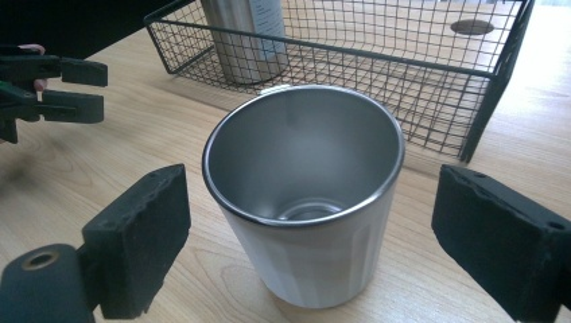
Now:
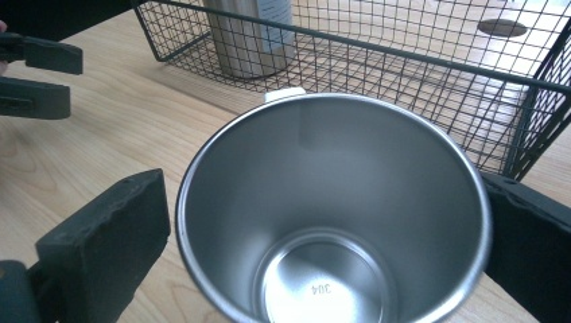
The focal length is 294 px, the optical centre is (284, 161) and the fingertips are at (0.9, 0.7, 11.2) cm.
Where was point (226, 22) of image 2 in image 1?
[227, 36]
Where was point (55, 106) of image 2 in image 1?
[93, 113]
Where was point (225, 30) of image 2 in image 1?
[227, 43]
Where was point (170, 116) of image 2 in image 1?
[182, 119]
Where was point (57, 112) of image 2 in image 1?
[94, 117]
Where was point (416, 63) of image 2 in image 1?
[384, 62]
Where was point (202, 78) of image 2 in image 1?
[209, 86]
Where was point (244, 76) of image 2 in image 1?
[245, 82]
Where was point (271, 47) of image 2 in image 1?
[266, 56]
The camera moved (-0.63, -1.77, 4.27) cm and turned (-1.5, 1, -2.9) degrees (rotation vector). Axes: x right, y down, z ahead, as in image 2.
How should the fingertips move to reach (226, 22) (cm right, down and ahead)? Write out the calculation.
In image 1: (227, 36)
Lens distortion: small
With the camera's turn undone = (227, 36) rotated by (1.5, -1, 2.9) degrees = (228, 23)
Parallax in x = 228 - 226 = 2 px, too small to triangulate
Depth ≈ 27.1 cm
Right of the camera = (x - centre x) · depth / focal length = (226 - 284) · 27.1 / 294 = -5.3 cm
Down from the camera = (y - centre y) · depth / focal length = (22 - 161) · 27.1 / 294 = -12.8 cm
From the fingertips = (right, down, depth) - fingertips = (-5.3, -12.8, 27.1) - (0.9, 0.7, 11.2) = (-6.2, -13.5, 15.9) cm
Between the fingers? no
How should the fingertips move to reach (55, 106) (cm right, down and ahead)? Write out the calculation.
In image 1: (93, 113)
Lens distortion: small
With the camera's turn undone = (93, 113) rotated by (1.5, -1, 2.9) degrees = (88, 95)
Parallax in x = 88 - 55 = 33 px
Pixels from centre = 88 - 284 = -196 px
Depth = (focal length · move right - pixels from centre · move ahead) / parallax = (294 · (-0.63) - (-196) · 4.27) / 33 = (-185.22 - (-836.92)) / 33 = 651.7 / 33 = 19.7 cm
Right of the camera ≈ -15.5 cm
Down from the camera ≈ -3.7 cm
From the fingertips = (right, down, depth) - fingertips = (-15.5, -3.7, 19.7) - (0.9, 0.7, 11.2) = (-16.4, -4.4, 8.5) cm
Between the fingers? no
